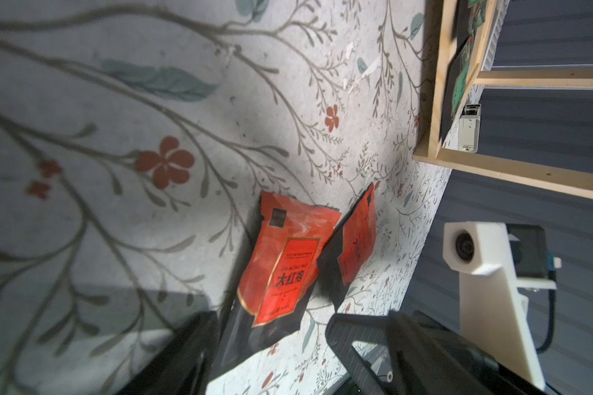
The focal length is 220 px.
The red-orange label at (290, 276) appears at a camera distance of 13 cm.
